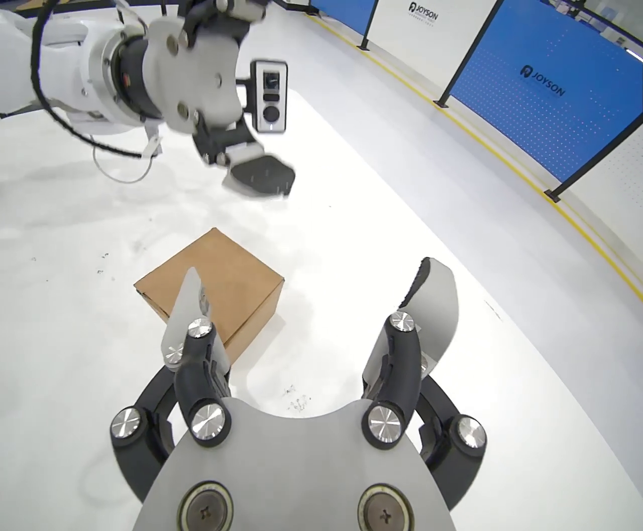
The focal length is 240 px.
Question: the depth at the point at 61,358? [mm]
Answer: 216 mm

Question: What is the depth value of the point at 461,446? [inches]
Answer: 2.4 in

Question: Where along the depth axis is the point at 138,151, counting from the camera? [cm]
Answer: 37.1 cm

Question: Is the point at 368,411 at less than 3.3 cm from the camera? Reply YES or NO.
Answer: NO

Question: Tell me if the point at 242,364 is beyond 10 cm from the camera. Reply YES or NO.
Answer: YES

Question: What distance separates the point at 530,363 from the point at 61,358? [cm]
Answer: 53.1 cm

